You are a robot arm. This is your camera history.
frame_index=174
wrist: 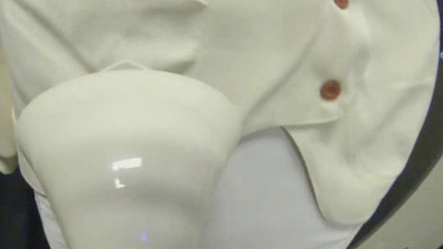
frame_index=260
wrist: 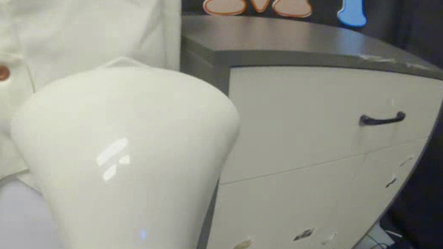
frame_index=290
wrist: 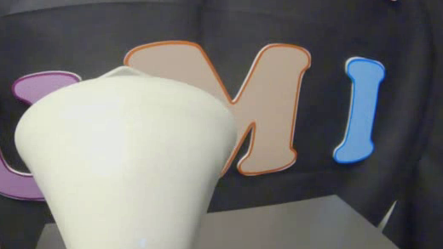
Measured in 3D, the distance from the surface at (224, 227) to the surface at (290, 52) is 38.4 cm.
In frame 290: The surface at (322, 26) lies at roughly 54.1 cm from the camera.
